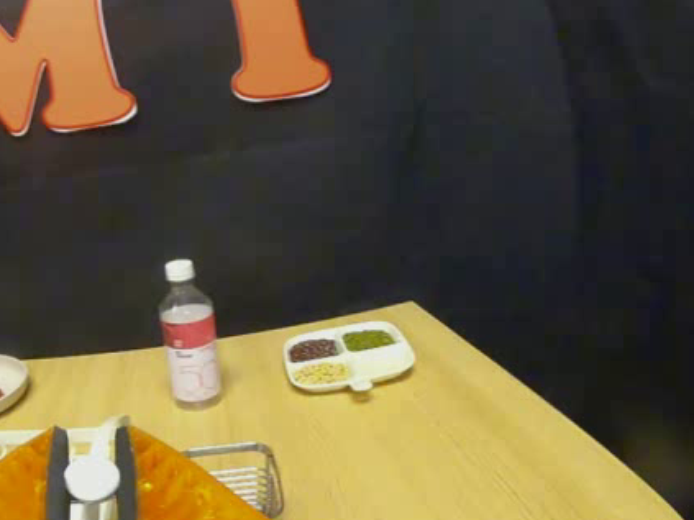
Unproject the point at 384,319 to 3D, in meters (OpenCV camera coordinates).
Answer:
(0.059, 0.096, 0.791)

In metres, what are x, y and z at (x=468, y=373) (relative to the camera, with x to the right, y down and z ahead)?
(0.155, 0.148, 0.621)

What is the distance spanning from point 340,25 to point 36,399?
0.77 m

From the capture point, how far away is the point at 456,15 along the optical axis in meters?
0.85

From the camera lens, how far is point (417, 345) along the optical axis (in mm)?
698

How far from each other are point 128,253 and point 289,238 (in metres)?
0.25

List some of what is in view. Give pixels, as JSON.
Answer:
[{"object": "spoon", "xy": [91, 519]}]

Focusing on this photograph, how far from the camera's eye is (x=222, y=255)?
2.694ft

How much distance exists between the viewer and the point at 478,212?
93.3 cm

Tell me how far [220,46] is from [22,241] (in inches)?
18.76

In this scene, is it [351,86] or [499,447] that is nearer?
[499,447]

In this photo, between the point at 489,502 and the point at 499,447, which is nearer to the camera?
the point at 489,502

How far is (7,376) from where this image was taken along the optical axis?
60.3cm

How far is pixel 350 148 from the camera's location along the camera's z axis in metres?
0.84

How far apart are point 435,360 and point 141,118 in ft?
1.87

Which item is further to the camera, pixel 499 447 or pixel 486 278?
pixel 486 278

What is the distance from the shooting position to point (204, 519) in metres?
0.10

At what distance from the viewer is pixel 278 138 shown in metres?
0.80
